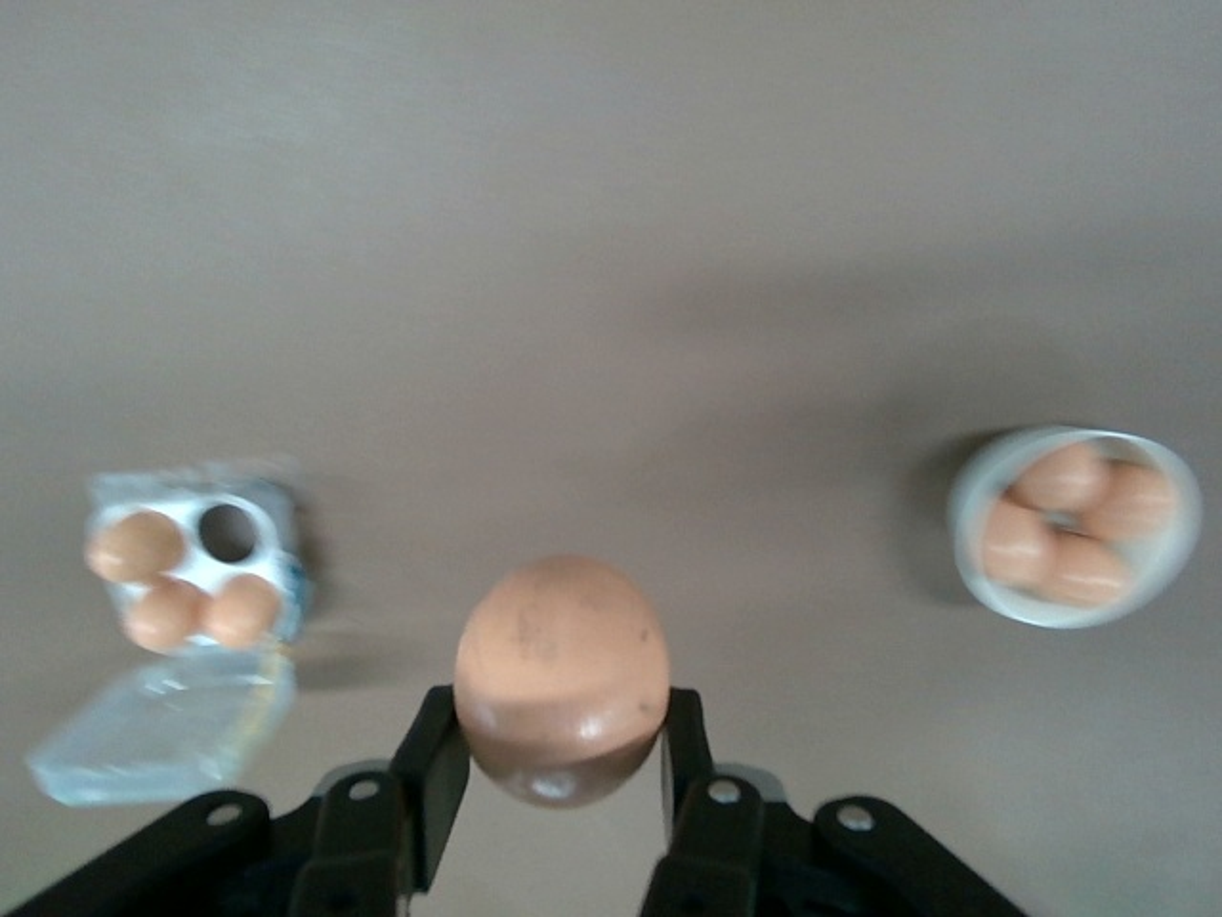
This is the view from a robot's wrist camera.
- I'd like the distance from the camera to the egg.
A: 0.7 in
B: 5.5 in
C: 1.4 in
D: 2.8 in
- B
- I'd like the distance from the camera to the white bowl.
A: 15.9 in
B: 34.8 in
C: 7.2 in
- A
- Before the grasp: does the egg fit within a 0.8 in grip aperture?
A: Yes
B: No
- B
